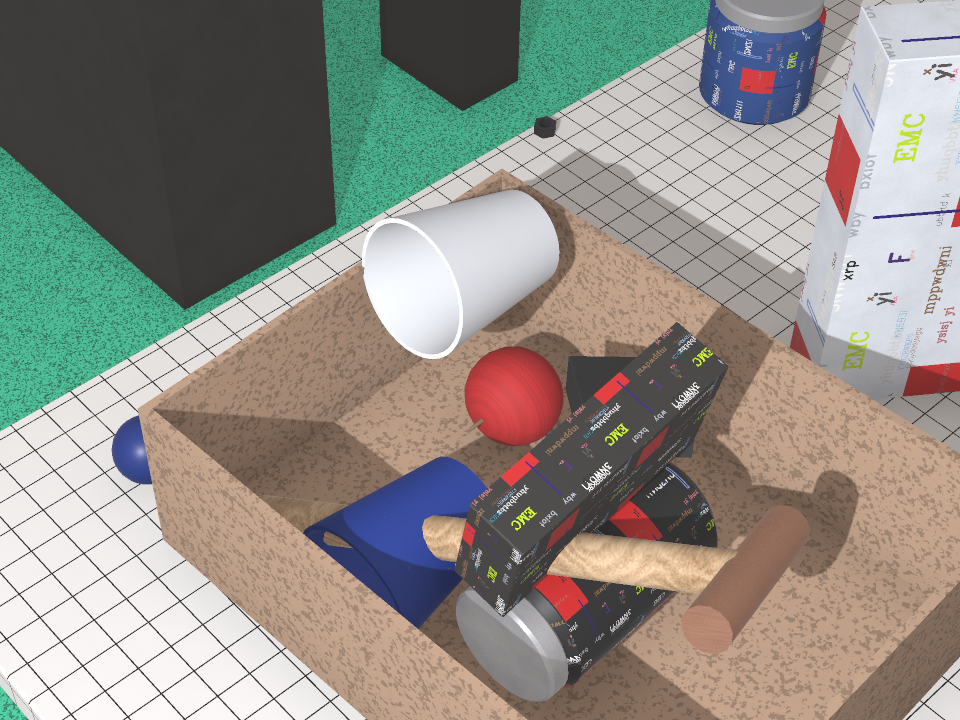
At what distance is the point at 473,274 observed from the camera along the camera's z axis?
0.986 m

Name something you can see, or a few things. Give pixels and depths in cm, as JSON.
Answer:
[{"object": "box", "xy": [587, 467], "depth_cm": 85.8}, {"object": "nut", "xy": [545, 127], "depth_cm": 132.9}]

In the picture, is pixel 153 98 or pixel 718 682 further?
pixel 153 98

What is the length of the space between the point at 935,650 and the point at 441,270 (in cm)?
37.8

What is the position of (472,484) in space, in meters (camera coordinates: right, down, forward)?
(-0.004, 0.072, 0.976)

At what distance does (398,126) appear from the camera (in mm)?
2660

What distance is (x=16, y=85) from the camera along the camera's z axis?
242.6cm

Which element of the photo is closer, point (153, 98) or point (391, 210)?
point (391, 210)

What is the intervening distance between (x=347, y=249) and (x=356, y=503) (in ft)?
1.017

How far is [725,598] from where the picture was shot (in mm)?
817

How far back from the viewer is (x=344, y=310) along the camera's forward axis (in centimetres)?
104.5

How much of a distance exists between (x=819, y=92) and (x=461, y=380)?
1.430 feet

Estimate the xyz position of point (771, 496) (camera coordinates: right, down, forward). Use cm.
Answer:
(18.5, 8.6, 106.7)

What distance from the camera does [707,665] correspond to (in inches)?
38.49

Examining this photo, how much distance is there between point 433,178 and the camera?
2573mm

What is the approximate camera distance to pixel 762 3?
127.3 cm

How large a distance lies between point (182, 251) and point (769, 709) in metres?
1.490

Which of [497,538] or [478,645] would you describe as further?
[478,645]
